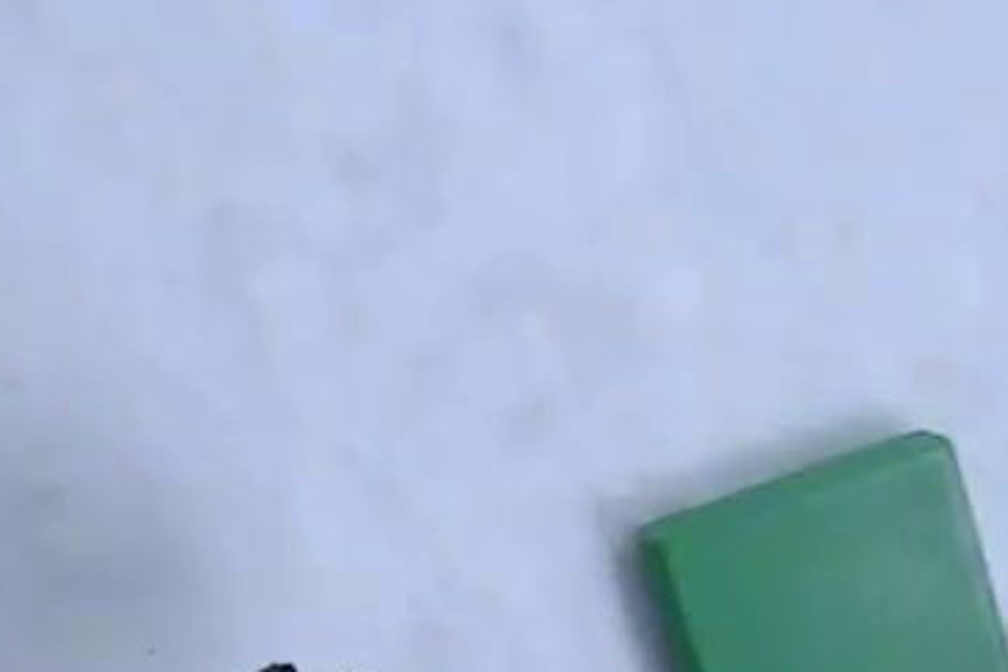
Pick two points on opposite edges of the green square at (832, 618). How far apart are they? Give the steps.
Actual size: about 3.6 cm
Endpoints: (682, 666), (984, 570)
Size in the image = sqrt((984 - 682)^2 + (666 - 570)^2) = 317 px
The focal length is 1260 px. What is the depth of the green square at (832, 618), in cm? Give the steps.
Distance from the camera = focal length * actual size / size in the image = 1260 * 3.6 / 317 = 14.3 cm
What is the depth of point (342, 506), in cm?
16.2
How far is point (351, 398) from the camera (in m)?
0.159
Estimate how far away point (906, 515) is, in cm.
14.9
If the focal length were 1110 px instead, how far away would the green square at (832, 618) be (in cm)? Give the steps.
Distance from the camera = focal length * actual size / size in the image = 1110 * 3.6 / 317 = 12.6 cm
